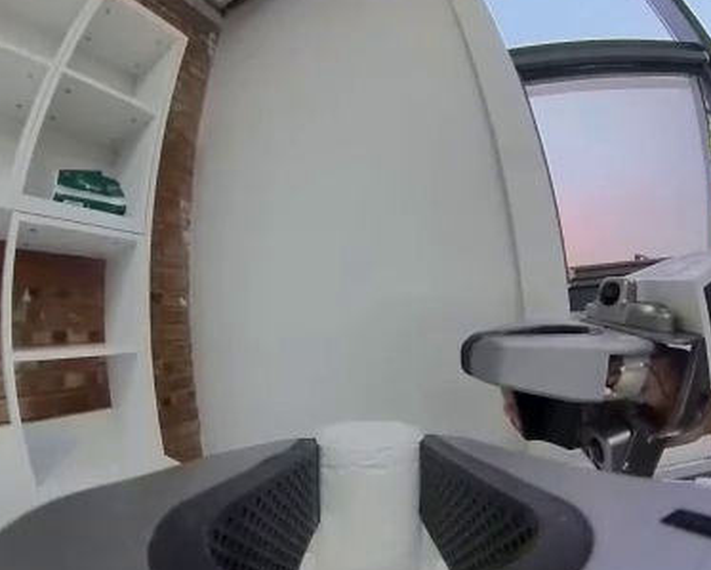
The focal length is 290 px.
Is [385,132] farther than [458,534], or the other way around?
[385,132]

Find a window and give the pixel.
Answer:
(635, 166)

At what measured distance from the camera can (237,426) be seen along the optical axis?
0.890 meters

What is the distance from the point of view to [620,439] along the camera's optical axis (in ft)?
0.391

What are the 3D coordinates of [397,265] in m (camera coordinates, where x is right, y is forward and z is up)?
(0.102, 0.691, 0.047)

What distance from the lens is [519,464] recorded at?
7.4 cm

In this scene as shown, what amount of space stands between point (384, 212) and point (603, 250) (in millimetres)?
754

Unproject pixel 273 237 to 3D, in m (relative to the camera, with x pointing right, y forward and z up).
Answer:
(-0.255, 0.877, 0.149)

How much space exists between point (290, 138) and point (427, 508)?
1.014 meters

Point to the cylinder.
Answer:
[370,504]

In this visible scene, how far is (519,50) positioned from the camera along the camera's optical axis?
2.688 feet

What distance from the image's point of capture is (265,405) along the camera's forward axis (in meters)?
0.837

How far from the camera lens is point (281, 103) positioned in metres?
0.936

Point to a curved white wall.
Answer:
(326, 185)

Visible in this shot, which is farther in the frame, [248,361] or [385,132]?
[248,361]

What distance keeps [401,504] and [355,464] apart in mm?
27

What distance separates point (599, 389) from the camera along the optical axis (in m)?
0.108

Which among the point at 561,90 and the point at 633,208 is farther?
the point at 561,90

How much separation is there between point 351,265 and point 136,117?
0.720 meters

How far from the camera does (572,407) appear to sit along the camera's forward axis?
0.498 feet
